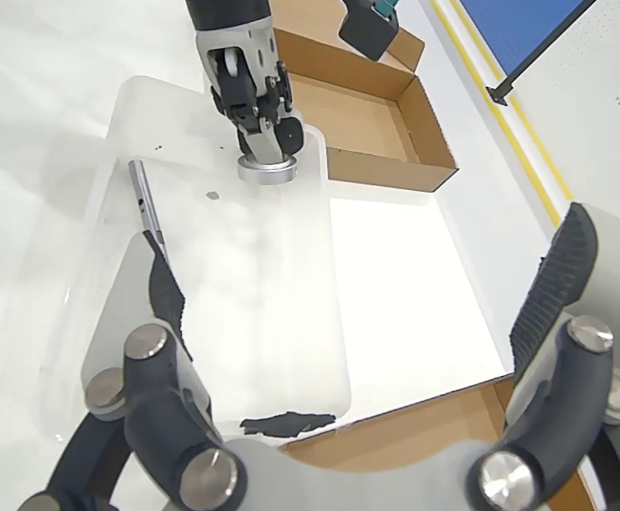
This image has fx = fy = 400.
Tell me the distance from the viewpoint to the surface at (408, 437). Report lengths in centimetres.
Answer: 42.3 centimetres.
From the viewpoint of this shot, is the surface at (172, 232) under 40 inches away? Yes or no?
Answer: Yes.
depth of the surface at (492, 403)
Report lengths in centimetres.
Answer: 48.4 centimetres.
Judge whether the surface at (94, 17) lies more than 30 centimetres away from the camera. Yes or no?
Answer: Yes.
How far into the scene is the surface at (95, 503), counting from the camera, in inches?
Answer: 3.2 inches.
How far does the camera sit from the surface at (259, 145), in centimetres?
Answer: 33.5 centimetres.
